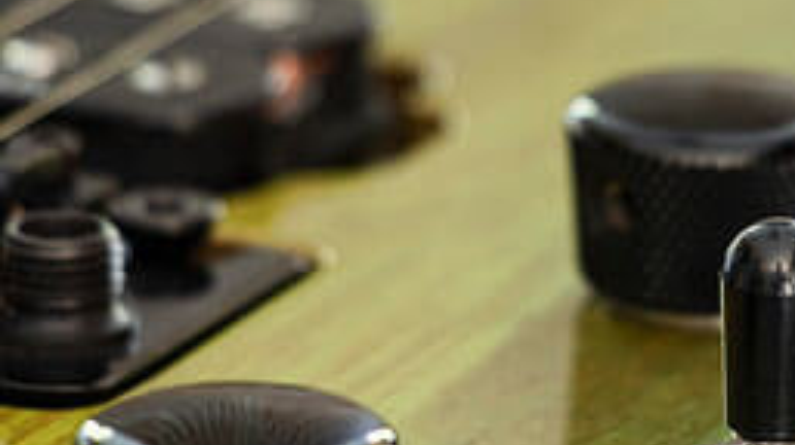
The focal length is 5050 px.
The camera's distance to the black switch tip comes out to 316 millimetres.
